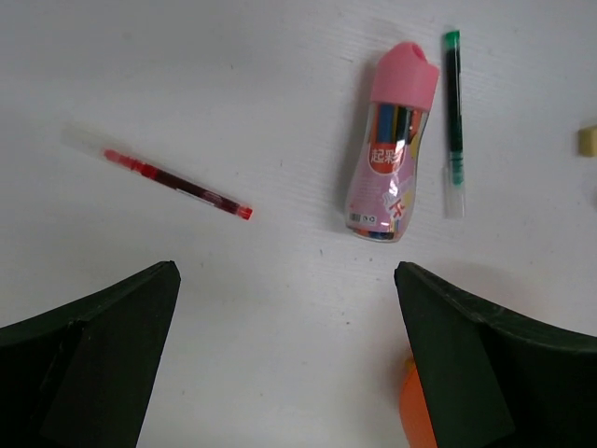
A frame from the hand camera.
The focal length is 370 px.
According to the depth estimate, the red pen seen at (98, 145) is 0.263 m from the camera.
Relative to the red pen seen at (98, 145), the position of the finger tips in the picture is lower.
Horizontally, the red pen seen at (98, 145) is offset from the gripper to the left.
